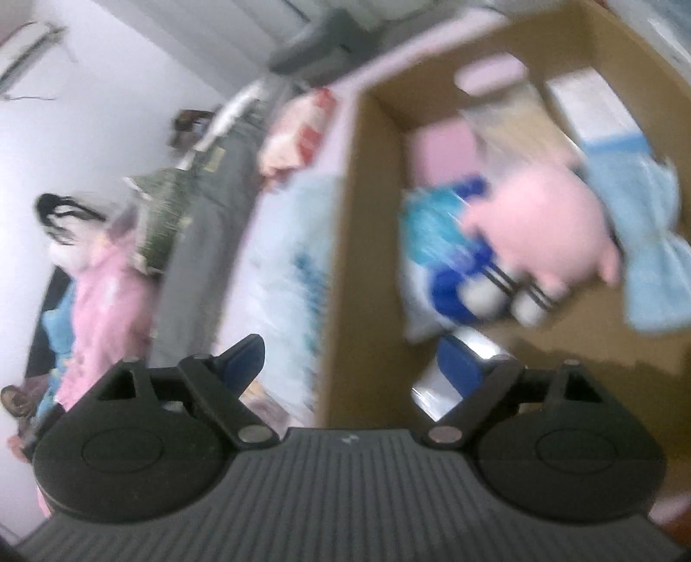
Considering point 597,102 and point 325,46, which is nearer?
point 597,102

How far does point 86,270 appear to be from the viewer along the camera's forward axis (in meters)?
0.735

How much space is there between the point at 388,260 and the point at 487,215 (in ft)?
0.301

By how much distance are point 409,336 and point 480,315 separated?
0.072 metres

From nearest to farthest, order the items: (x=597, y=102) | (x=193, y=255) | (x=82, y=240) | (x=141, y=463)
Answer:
1. (x=141, y=463)
2. (x=597, y=102)
3. (x=193, y=255)
4. (x=82, y=240)

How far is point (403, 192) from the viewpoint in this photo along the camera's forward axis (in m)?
0.323

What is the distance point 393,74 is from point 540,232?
0.233 meters

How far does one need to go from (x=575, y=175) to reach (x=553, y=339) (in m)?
0.125

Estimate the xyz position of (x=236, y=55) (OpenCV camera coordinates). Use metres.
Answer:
(-0.952, -1.765, 2.143)

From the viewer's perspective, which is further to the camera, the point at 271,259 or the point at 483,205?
the point at 271,259

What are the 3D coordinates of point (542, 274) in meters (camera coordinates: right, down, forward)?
(0.134, 0.005, 0.198)

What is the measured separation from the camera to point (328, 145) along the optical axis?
54.0 centimetres

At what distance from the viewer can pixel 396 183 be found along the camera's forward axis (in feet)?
1.036

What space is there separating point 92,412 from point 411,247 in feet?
0.851

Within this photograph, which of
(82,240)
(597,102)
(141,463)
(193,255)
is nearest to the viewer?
(141,463)

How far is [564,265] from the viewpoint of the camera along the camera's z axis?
0.188 m

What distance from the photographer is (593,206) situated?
0.566ft

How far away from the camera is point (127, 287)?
58.9 cm

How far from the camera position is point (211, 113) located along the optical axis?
96.93 inches

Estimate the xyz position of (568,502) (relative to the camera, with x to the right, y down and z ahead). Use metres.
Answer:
(0.035, 0.038, 0.032)

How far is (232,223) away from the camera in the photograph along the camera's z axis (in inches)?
22.37

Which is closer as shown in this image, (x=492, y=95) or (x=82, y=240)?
(x=492, y=95)

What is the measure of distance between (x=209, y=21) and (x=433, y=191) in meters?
2.703
